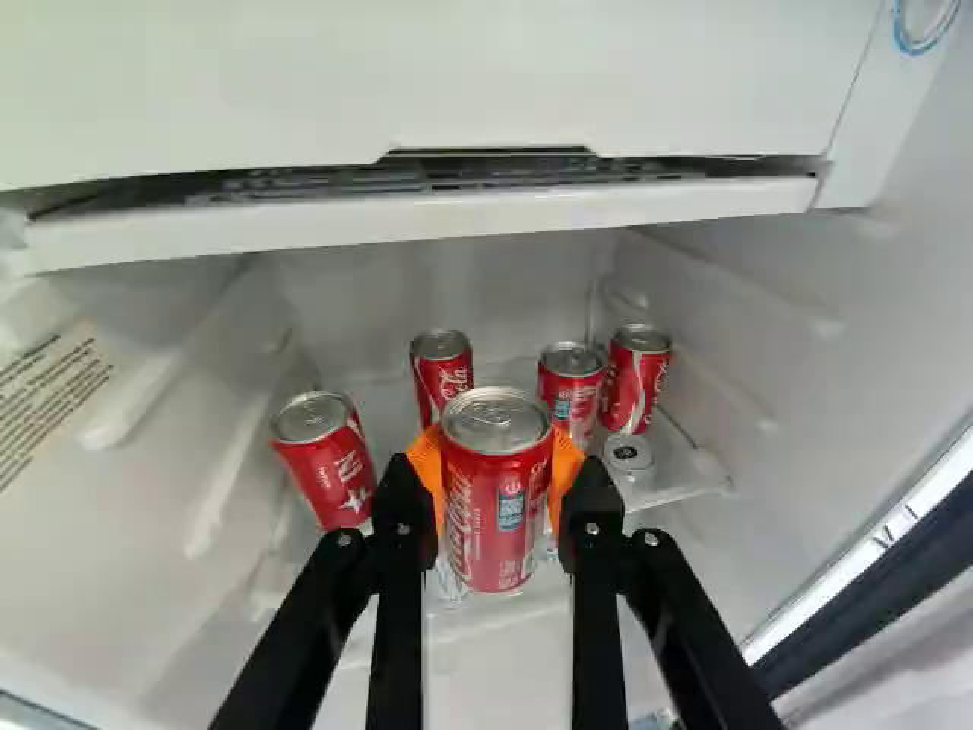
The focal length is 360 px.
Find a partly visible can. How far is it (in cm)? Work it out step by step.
Position in the image: (569, 365)
Edge pixels: (538, 391), (597, 397)
Size in pixels = √((597 − 538)² + (397 − 391)²) = 59 px
True size ≈ 5.0 cm
Distance = focal length × true size / size in pixels = 360 × 5.0 / 59 = 30.5 cm
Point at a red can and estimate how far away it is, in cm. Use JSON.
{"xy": [640, 353], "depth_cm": 32.1}
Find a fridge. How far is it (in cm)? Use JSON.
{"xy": [697, 178], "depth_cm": 17.0}
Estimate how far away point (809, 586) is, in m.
0.277
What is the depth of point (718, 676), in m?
0.083
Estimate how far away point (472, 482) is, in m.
0.165
